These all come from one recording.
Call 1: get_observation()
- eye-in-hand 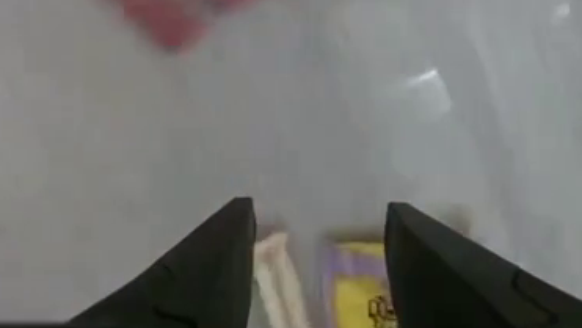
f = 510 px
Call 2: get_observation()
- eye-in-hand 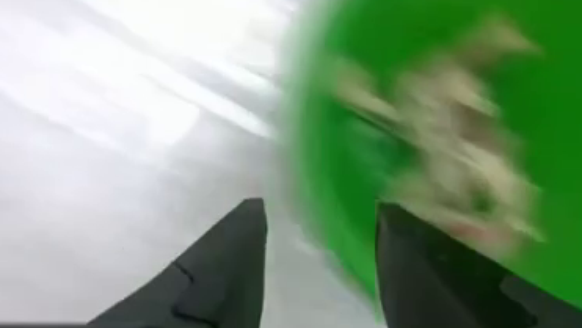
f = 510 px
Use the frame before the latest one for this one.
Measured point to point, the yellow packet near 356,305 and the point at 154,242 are 11 cm apart.
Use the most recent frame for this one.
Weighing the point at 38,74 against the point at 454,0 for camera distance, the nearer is the point at 454,0.
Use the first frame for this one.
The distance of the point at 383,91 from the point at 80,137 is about 13 cm.
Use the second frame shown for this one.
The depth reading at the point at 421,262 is 8 cm.
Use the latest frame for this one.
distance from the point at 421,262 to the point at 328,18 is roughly 13 cm
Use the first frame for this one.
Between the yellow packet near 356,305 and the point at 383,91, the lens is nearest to the point at 383,91.
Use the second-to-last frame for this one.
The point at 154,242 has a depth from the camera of 24 cm.
